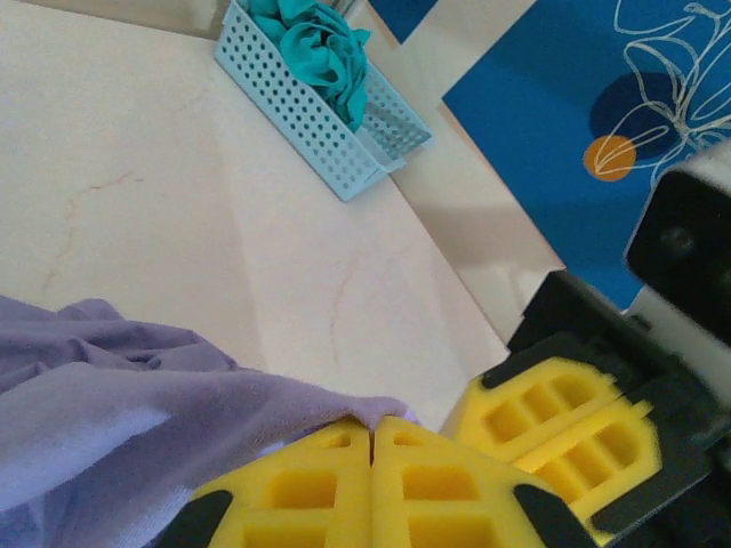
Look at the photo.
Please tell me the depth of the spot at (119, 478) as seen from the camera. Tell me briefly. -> Roughly 0.129 meters.
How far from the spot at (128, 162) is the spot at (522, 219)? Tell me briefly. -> Roughly 0.531 meters in a straight line.
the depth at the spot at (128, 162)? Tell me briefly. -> Somewhere near 0.426 meters.
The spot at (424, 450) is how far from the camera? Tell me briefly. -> About 0.075 meters.
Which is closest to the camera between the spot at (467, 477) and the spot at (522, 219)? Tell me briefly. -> The spot at (467, 477), it seems.
